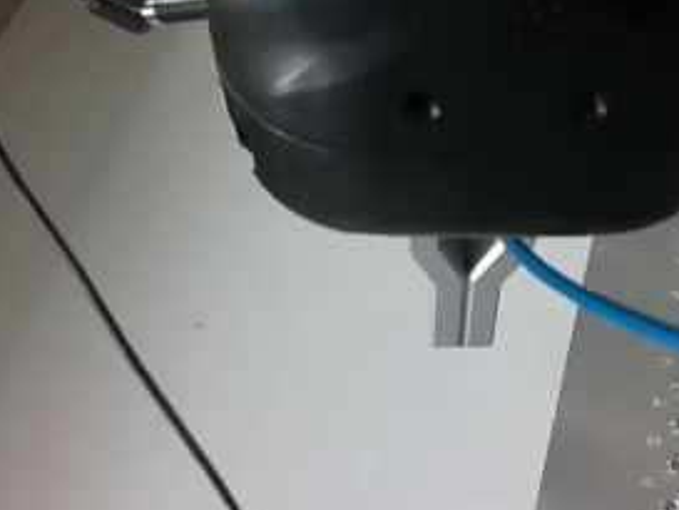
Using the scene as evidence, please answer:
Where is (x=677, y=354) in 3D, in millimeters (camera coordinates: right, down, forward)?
(169, 50, 364)

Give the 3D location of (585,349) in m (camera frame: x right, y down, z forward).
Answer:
(0.129, 0.050, 0.386)

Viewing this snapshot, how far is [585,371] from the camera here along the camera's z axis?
38.0 centimetres

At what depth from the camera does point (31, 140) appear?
153.9 cm

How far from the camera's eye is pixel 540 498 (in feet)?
1.17

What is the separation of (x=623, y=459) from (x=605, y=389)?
0.04 metres

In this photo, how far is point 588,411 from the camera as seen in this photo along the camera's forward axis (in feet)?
1.21

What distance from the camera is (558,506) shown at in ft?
1.15

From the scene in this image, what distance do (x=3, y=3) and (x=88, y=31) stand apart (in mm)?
536

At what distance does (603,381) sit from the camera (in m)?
0.37

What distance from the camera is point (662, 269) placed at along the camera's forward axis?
0.39 m

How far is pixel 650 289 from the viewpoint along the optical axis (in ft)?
1.27

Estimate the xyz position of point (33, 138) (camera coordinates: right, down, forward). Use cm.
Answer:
(-58.7, -22.4, 153.9)

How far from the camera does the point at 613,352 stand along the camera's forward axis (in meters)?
0.38
